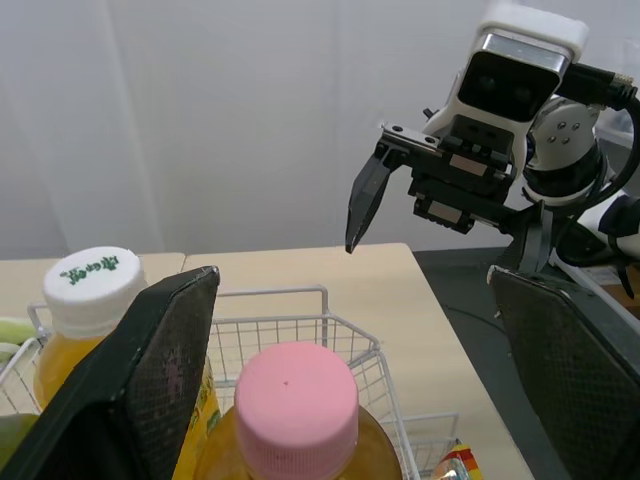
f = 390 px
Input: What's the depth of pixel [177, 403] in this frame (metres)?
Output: The depth is 0.072 metres.
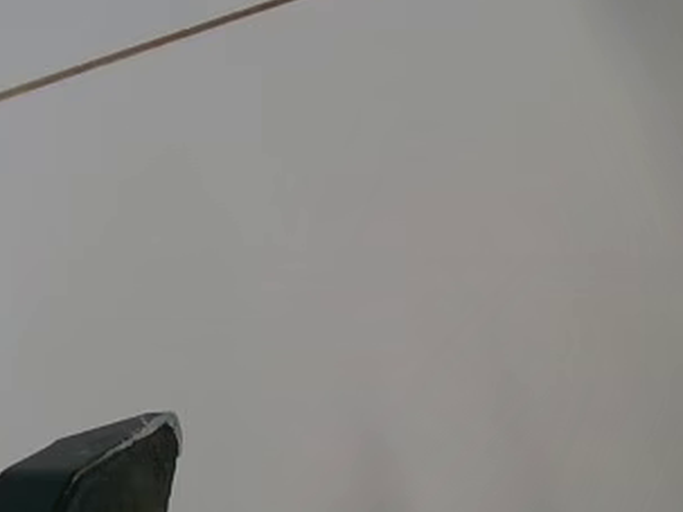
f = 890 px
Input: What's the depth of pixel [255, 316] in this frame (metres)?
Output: The depth is 0.201 metres.
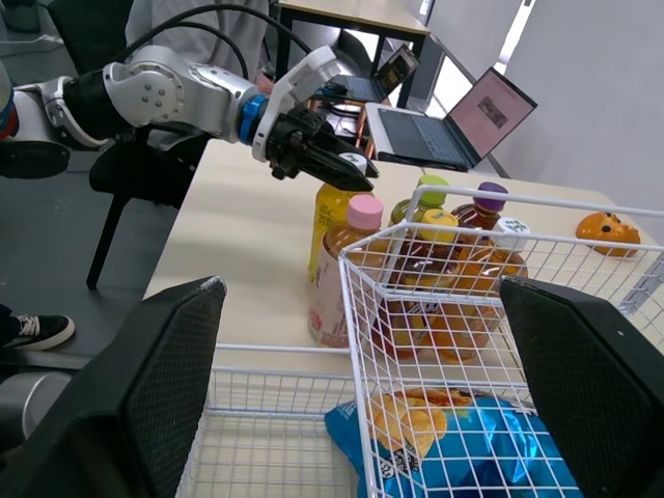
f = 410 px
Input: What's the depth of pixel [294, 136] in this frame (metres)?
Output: The depth is 0.358 metres.
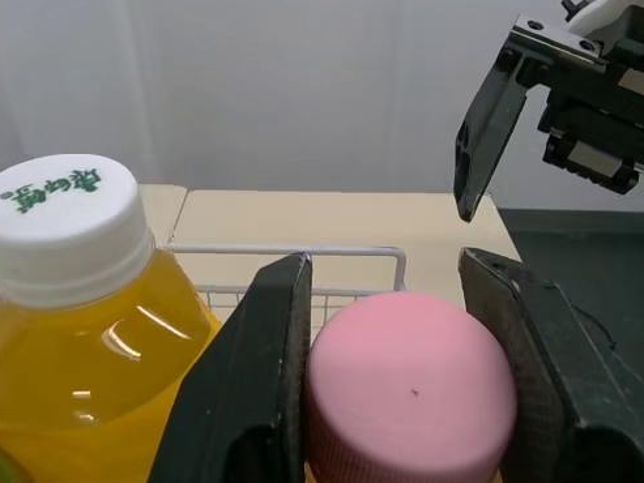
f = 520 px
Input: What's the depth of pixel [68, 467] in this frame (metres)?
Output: The depth is 0.110 metres.
